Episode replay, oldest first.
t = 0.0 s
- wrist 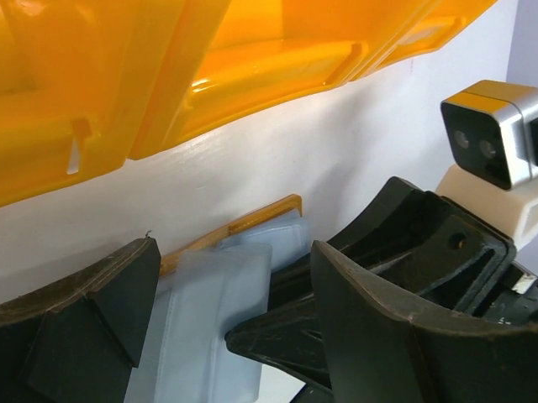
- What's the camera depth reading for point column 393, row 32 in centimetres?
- It's about 15.5 cm away.
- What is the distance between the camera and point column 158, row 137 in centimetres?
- I'd estimate 10.2 cm.
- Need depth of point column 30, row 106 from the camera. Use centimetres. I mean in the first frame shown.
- 7.9 cm from the camera.
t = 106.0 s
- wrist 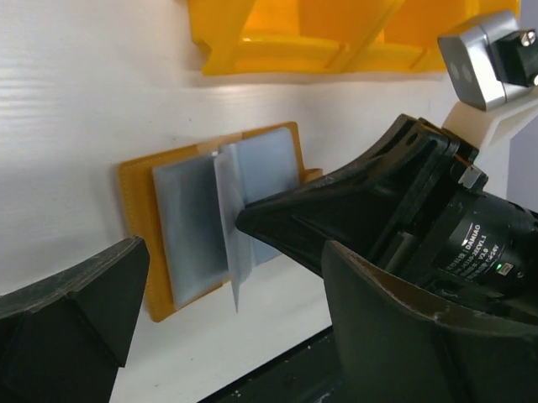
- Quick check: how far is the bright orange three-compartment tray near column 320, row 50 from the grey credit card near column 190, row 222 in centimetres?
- Roughly 14.5 cm.
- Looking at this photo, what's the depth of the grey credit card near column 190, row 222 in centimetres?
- Somewhere near 23.5 cm.
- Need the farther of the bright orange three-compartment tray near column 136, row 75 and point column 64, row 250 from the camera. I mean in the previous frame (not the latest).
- I think point column 64, row 250.
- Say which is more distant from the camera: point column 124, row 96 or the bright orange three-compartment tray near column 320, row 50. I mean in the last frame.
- The bright orange three-compartment tray near column 320, row 50 is deeper.
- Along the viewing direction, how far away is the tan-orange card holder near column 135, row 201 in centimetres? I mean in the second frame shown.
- It's about 21.0 cm away.
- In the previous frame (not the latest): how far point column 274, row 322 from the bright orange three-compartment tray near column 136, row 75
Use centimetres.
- They're about 13.2 cm apart.
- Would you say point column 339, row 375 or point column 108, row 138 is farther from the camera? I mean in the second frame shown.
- Point column 339, row 375 is further.
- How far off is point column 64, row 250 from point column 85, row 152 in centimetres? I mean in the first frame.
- I'd say 6.0 cm.
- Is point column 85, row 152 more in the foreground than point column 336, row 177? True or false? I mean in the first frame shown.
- true
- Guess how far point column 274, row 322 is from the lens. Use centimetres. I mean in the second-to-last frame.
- Estimated at 17.0 cm.
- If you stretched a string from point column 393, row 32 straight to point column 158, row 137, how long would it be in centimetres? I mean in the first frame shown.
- 11.1 cm
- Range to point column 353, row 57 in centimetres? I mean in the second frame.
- 27.5 cm.
